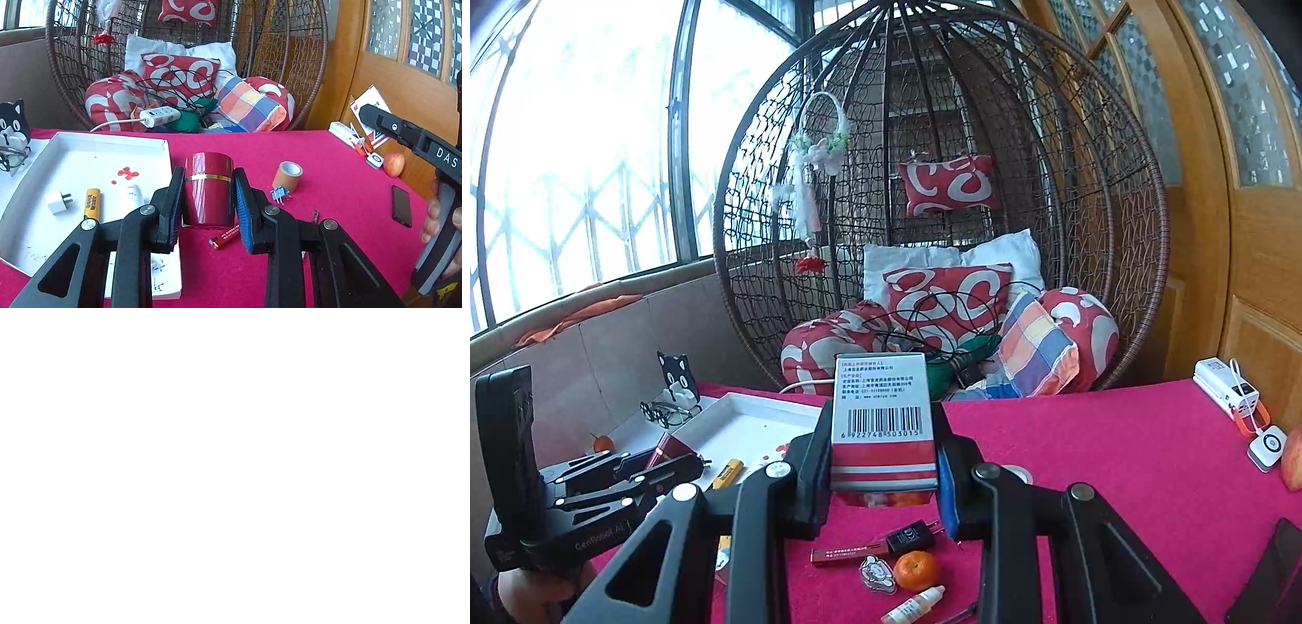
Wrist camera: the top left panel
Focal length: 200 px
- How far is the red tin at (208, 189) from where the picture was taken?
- ~9.5 cm
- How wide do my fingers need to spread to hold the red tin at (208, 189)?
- ~2.4 cm
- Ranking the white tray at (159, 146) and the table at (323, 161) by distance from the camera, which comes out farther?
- the table
